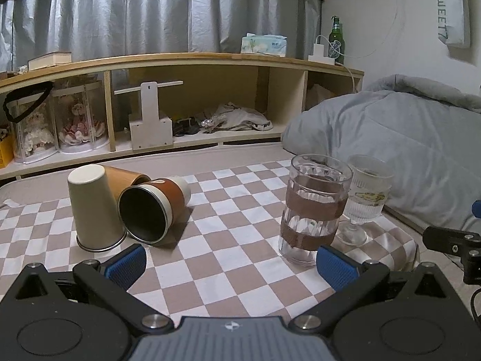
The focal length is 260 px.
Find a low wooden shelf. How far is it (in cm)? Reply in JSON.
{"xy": [180, 59], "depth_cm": 69.1}
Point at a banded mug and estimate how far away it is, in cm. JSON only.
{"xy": [313, 210], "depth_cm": 28.1}
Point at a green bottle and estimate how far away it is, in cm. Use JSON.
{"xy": [336, 40], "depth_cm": 101.9}
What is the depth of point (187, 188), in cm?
40.6
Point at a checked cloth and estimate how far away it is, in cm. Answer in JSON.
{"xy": [232, 228], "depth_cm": 39.0}
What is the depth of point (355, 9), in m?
0.909
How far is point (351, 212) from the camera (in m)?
0.331
